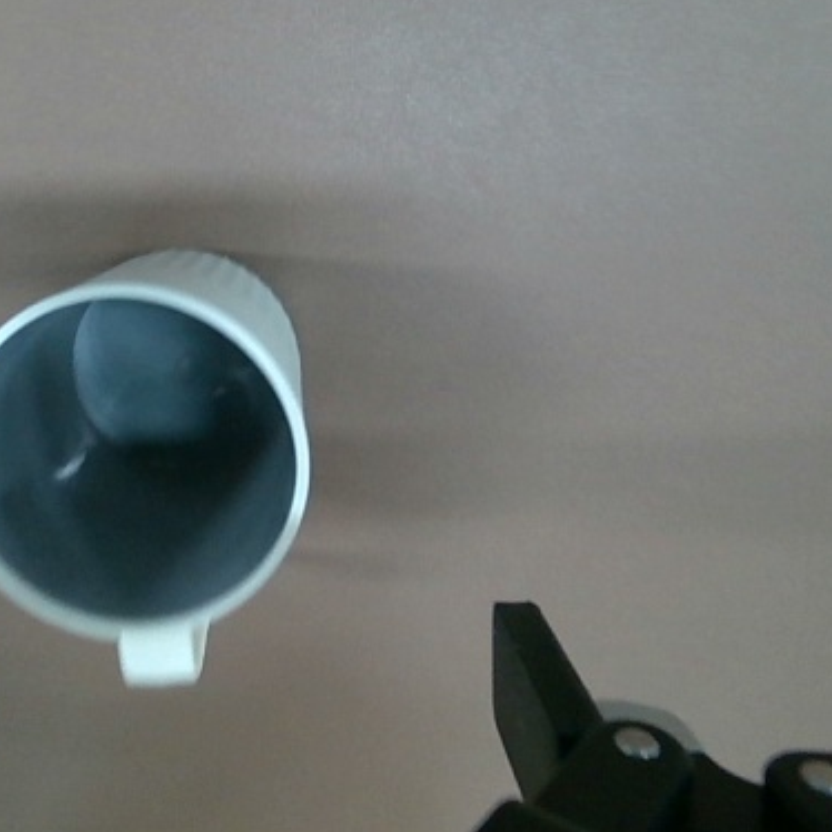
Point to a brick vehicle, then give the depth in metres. I don't see the brick vehicle anywhere in the frame.
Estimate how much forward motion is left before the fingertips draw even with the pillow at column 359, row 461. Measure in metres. The camera can't see the pillow from here.
